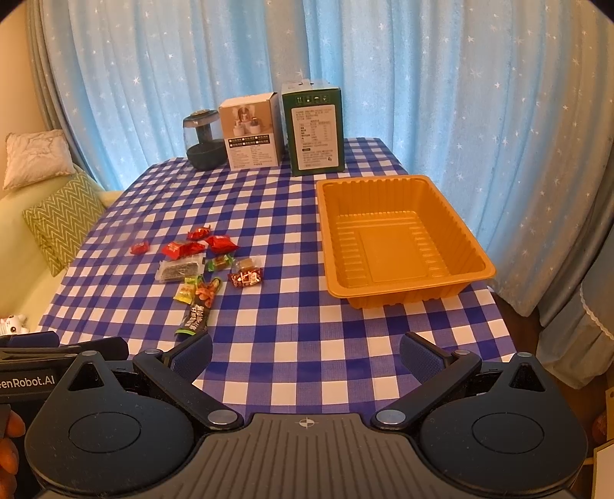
Input: Please estimate how far the spot at (378, 383) lies from the spot at (250, 283). (in inches)
Output: 9.0 in
Input: When you look at this picture and think about how far things are from the camera, which would you say is nearer, the spot at (421, 367) or the spot at (378, 383)?
Output: the spot at (421, 367)
Input: Compared with the spot at (259, 255), is the spot at (383, 339) closer to the camera? True or false?
Output: true
Input: camera to the spot at (137, 309) distance pls
(in inches)
Output: 15.8 in
Input: Using depth, how far is the spot at (383, 339) from the spot at (137, 309)? (in inches)
Output: 14.5 in
Input: Seen from the camera, which is farther off, the spot at (63, 218) or the spot at (250, 283)?
Output: the spot at (63, 218)
Input: what's the real distance the spot at (259, 255) to the spot at (421, 367)
(in inches)
Output: 15.3 in
